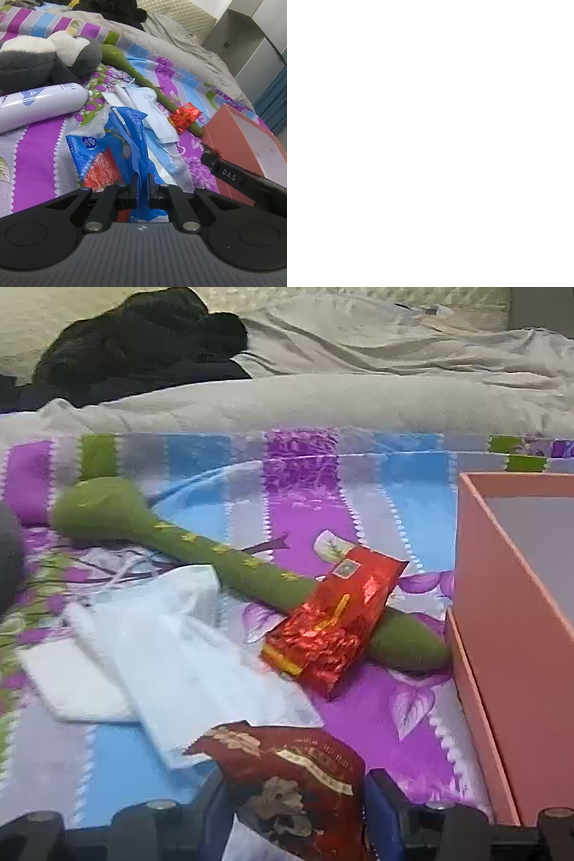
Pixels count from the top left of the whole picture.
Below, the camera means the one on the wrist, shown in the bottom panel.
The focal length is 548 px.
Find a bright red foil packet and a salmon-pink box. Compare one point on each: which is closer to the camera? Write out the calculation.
Bright red foil packet: at (334, 630), depth ≈ 32.7 cm
Salmon-pink box: at (529, 667), depth ≈ 18.3 cm
Compare the depths: 18.3 < 32.7
Closer: salmon-pink box
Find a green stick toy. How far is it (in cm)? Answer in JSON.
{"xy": [212, 558], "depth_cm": 41.5}
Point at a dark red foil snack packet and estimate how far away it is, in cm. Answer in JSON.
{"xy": [298, 793], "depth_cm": 13.2}
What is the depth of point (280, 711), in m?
0.294
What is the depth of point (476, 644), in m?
0.263
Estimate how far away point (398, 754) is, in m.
0.277
